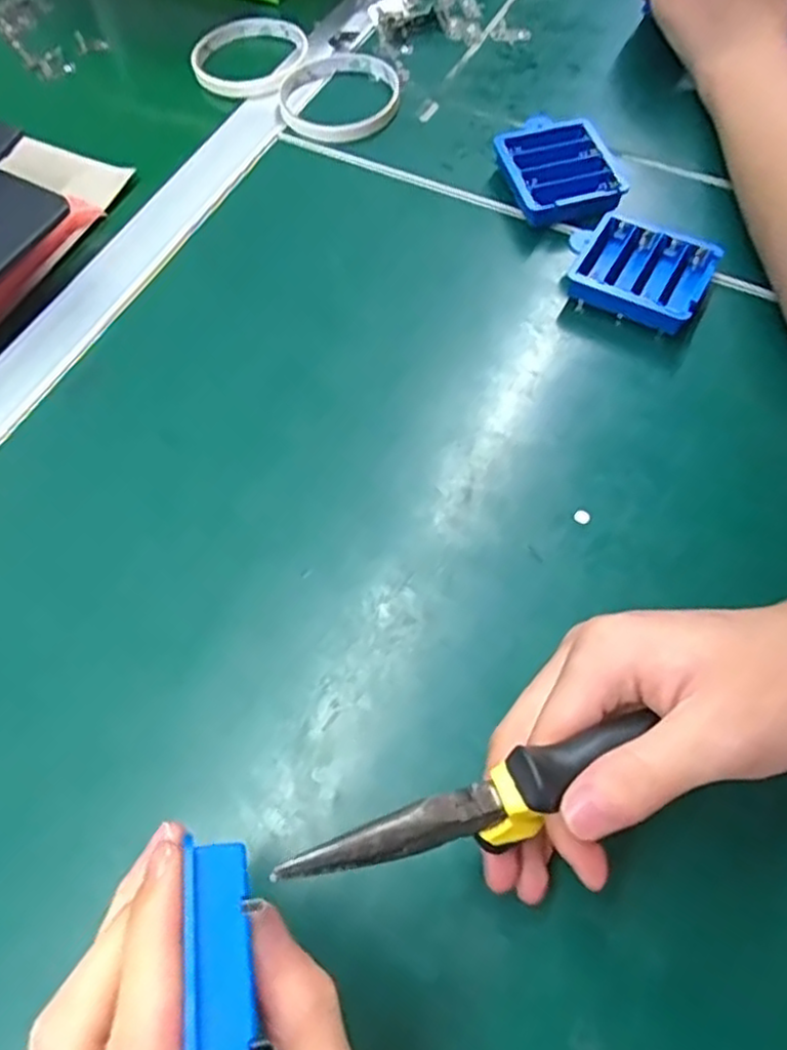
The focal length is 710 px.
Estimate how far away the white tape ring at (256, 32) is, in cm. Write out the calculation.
Opposite edges: (189, 58), (305, 58)
Physical size ≈ 8.4 cm
Size in pixels = 305 − 189 = 116 px
Distance from the camera = focal length × physical size / size in pixels = 710 × 8.4 / 116 = 51.4 cm
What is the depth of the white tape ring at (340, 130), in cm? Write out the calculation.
Opposite edges: (278, 98), (400, 98)
Physical size ≈ 8.4 cm
Size in pixels = 400 − 278 = 122 px
Distance from the camera = focal length × physical size / size in pixels = 710 × 8.4 / 122 = 48.9 cm
